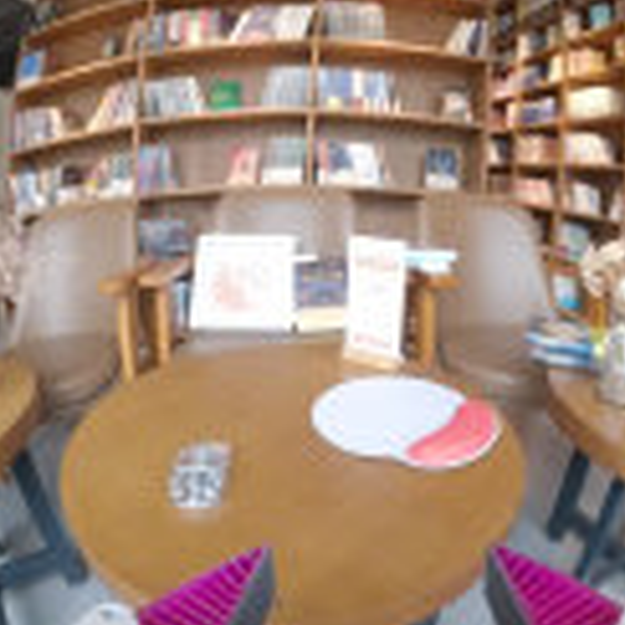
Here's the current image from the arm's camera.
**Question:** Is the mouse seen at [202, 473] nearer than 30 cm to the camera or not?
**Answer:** No

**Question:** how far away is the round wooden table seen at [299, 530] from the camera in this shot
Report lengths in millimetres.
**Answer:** 382 mm

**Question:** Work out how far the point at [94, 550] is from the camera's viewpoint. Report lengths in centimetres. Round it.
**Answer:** 34 cm

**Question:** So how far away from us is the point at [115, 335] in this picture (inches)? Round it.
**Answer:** 51 in

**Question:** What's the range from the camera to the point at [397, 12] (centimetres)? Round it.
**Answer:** 213 cm

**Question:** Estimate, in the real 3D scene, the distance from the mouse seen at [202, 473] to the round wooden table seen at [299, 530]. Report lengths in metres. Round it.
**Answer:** 0.12 m

